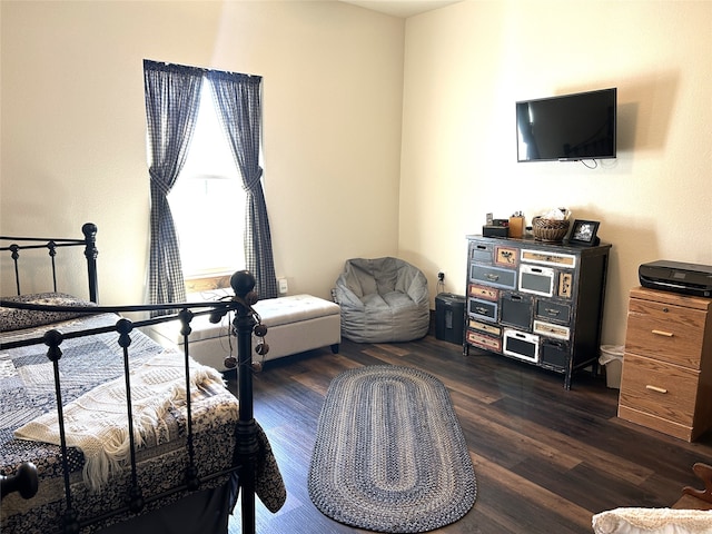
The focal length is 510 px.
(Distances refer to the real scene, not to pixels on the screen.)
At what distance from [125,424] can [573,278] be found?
2838 mm

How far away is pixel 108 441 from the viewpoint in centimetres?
156

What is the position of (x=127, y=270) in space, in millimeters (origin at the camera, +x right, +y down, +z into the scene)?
(-1647, 28, 3666)

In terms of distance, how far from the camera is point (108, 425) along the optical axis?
1.62 metres

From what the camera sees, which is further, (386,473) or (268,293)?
(268,293)

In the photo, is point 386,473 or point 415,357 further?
point 415,357

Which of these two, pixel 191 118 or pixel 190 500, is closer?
pixel 190 500

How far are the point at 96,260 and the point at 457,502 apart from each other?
2.77m

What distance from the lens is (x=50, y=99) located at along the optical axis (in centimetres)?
323

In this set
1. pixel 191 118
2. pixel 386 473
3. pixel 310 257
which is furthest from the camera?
pixel 310 257

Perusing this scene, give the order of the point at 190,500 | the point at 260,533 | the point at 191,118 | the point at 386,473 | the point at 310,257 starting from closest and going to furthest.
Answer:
the point at 190,500, the point at 260,533, the point at 386,473, the point at 191,118, the point at 310,257

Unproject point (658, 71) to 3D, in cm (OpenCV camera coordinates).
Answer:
(195, -126, 329)

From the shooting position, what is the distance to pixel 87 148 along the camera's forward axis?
3.41 m

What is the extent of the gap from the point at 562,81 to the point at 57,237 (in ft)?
12.2

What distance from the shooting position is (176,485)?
5.57ft

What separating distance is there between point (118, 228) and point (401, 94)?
300 cm

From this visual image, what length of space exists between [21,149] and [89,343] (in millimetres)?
1445

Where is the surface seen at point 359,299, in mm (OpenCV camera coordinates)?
(35, 297, 4605)

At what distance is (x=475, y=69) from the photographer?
4.41 meters

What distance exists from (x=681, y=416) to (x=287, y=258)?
3095mm

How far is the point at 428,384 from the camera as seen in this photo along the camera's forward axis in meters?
3.54

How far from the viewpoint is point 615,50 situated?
3.48 meters

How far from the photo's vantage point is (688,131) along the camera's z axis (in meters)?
3.19
